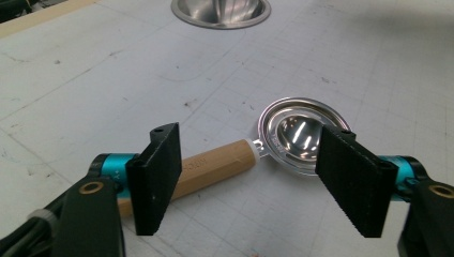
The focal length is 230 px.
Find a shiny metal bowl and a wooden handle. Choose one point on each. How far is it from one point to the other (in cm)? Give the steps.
Shiny metal bowl: at (220, 14), depth ≈ 31.9 cm
Wooden handle: at (210, 167), depth ≈ 15.0 cm
Offset in the image plane ≈ 18.2 cm
Depth offset = 31.9 - 15.0 = 16.9 cm
Distance = √(offset in the image plane² + depth offset²) = √(18.2² + 16.9²) = 24.8 cm
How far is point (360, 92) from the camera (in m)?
0.233
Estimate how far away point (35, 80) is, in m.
0.222
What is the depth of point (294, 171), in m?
0.160
